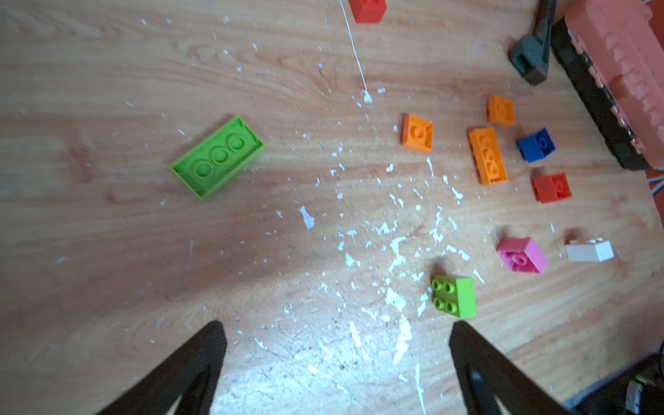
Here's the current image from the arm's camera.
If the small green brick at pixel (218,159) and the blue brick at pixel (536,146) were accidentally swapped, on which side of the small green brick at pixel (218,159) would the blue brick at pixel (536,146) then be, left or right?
left
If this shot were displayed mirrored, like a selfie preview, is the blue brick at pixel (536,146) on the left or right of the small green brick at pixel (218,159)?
left
